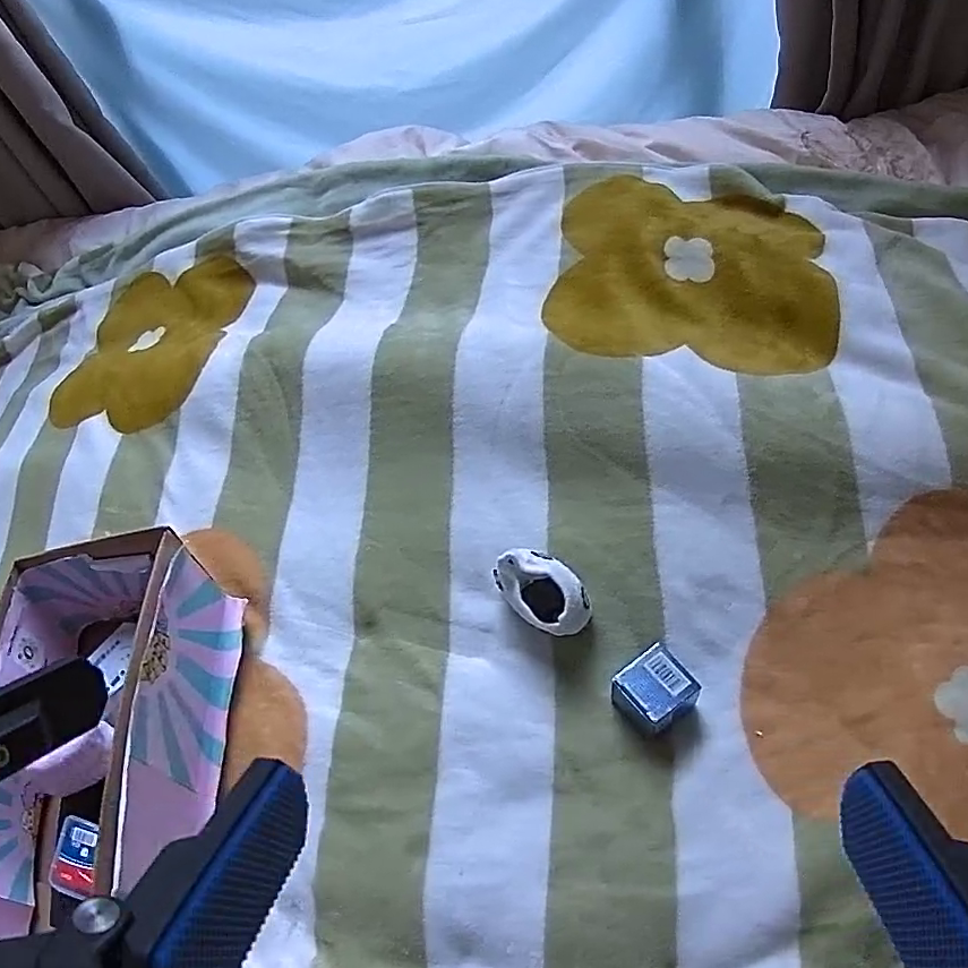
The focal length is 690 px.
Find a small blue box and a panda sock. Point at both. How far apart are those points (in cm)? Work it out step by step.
Small blue box: pixel (656, 690), depth ~ 34.7 cm
Panda sock: pixel (542, 593), depth ~ 37.1 cm
Gap across the image ~ 7.6 cm
Depth gap = 37.1 - 34.7 = 2.4 cm
Straight-line distance = sqrt(gap across the image**2 + depth gap**2) = sqrt(7.6**2 + 2.4**2) = 8.0 cm
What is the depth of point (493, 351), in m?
0.45
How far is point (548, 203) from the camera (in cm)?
53.5
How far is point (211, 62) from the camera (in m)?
0.69
